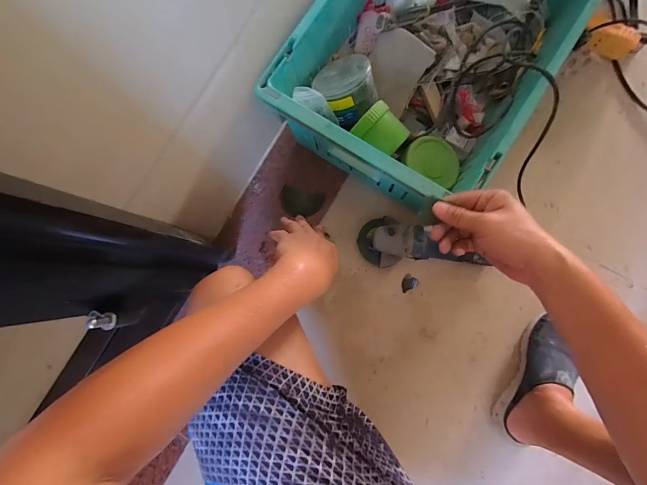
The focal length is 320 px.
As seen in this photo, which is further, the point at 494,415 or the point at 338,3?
the point at 494,415

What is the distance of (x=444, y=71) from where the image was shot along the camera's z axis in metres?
0.683

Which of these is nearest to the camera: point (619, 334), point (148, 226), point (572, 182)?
point (619, 334)

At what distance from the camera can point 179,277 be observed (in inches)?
23.32

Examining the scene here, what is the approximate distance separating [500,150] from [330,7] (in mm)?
394

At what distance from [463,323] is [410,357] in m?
0.140

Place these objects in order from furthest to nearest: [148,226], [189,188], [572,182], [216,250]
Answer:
[572,182]
[216,250]
[189,188]
[148,226]

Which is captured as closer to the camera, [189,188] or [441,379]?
[189,188]

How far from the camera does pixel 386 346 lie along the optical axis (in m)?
0.708

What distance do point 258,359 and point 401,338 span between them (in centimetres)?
41.8

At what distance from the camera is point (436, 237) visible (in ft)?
1.291

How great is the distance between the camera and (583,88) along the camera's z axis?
739mm

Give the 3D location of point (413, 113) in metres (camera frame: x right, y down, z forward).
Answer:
(0.209, -0.299, 0.731)

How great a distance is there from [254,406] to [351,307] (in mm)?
379

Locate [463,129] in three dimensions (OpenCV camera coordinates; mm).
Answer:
(315, -253, 707)

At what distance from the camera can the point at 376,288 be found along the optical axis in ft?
2.358

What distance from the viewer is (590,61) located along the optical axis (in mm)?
738

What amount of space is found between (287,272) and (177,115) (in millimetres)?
298

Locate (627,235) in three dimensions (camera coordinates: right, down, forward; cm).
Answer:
(68.8, -1.5, 71.2)

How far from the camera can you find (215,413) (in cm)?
36.4

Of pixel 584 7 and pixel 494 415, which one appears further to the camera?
pixel 494 415

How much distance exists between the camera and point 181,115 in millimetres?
465

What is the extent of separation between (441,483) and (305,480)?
1.546 ft
